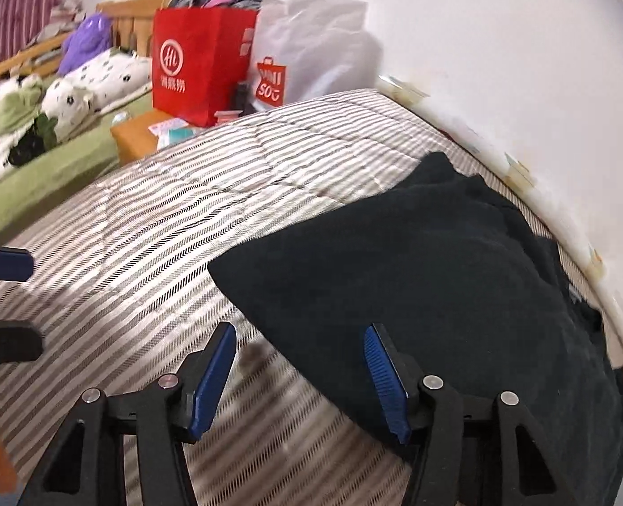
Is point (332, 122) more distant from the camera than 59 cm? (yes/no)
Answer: No
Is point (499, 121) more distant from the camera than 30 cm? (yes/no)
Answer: Yes
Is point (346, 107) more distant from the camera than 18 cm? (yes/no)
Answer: Yes
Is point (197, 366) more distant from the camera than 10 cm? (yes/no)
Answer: No
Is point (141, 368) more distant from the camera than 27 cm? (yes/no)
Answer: No
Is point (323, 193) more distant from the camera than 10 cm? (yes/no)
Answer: Yes
